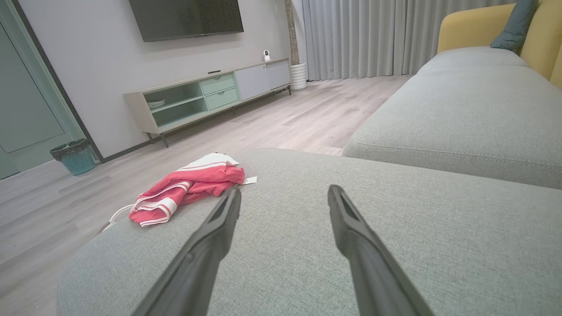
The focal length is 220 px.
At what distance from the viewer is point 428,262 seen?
199 mm

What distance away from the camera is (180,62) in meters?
2.236

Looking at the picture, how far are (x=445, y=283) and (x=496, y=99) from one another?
0.700m

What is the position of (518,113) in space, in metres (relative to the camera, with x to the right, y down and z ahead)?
(0.576, -0.150, 0.496)

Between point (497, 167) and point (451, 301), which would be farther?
point (497, 167)

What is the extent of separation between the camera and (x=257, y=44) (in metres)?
2.967

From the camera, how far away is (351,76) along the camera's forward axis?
3.616 meters

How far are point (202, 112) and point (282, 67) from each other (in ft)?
4.377

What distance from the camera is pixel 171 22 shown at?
6.563 ft

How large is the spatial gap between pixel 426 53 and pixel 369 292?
12.620 ft

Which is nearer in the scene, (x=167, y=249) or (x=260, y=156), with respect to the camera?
(x=167, y=249)

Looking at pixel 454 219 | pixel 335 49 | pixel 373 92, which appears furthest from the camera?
pixel 335 49

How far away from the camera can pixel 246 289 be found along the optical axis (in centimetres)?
21.9

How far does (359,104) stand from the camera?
2.138 m

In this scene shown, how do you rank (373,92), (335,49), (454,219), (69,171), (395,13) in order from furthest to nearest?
1. (335,49)
2. (395,13)
3. (373,92)
4. (69,171)
5. (454,219)

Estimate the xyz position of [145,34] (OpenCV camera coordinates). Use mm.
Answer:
(-1203, -1253, 1857)

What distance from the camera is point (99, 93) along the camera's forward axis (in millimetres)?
1781

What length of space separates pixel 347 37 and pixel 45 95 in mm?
3806

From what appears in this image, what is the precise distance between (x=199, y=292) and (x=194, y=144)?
2017mm

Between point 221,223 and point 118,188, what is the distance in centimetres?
168.4

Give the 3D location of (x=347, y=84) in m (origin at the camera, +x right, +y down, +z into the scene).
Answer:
(0.990, -1.386, 3.253)

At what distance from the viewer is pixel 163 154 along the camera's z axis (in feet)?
6.057

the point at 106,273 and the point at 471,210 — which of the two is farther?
the point at 106,273
